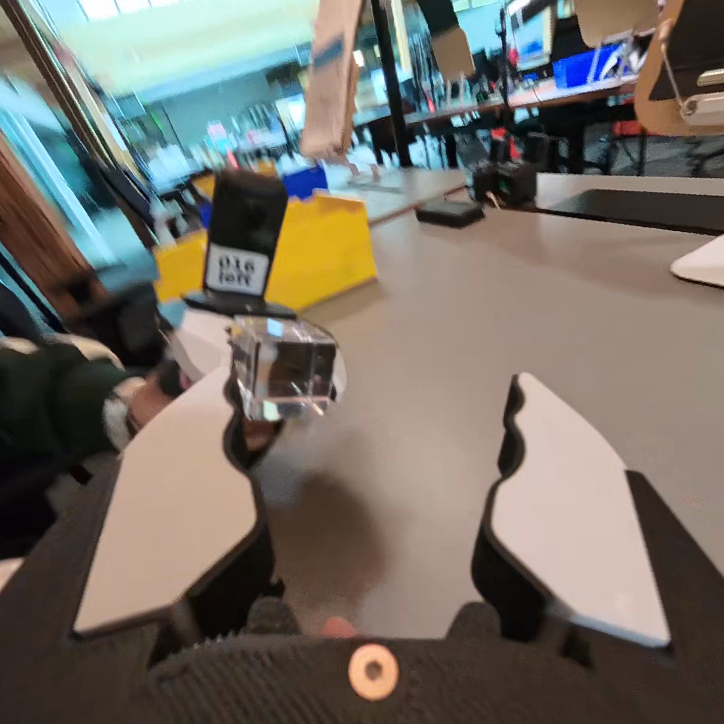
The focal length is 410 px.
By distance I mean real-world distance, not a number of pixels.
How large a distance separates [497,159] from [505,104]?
5.506 ft

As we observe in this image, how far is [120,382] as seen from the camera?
33.6 centimetres

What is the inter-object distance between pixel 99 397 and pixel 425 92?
13.970 ft

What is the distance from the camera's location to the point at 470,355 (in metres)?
0.372

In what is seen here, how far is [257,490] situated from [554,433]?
0.069 meters

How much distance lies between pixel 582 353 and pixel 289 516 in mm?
263

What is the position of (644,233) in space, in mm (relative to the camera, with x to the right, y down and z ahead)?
(334, -150, 481)

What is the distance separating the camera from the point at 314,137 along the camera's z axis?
4.324 feet

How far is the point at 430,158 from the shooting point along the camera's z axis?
4329 millimetres

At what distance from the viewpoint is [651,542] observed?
6.8 centimetres

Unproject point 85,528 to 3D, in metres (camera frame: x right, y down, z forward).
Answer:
(-0.049, 0.030, 0.072)

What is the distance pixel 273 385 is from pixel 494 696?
0.467ft

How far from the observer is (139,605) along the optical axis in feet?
0.195

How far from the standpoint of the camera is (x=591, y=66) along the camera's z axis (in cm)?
192.4

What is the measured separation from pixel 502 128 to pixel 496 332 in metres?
2.445

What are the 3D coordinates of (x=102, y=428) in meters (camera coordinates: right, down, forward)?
(-0.205, 0.054, 0.327)

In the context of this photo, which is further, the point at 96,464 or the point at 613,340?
the point at 96,464

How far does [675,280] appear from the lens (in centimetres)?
38.1

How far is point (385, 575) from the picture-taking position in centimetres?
21.7
